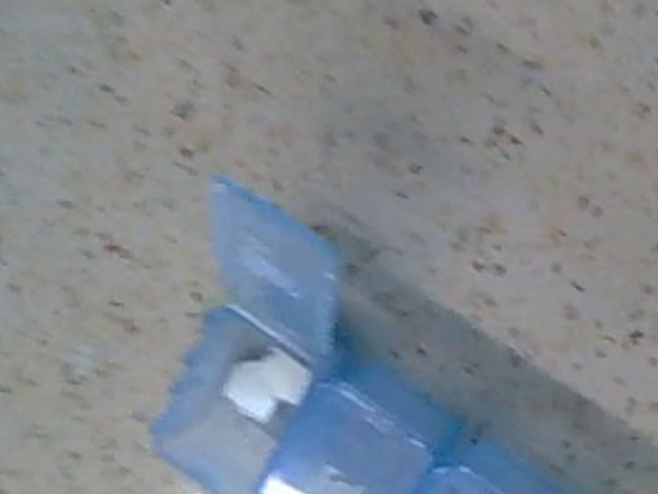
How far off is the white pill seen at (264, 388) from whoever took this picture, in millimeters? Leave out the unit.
201

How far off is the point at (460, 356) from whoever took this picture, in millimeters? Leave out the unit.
205

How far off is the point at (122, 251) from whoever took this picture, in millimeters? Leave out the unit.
241

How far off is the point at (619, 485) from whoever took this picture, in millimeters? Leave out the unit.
193

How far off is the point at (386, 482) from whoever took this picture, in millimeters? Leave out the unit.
191

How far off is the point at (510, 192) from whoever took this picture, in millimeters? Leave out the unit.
195

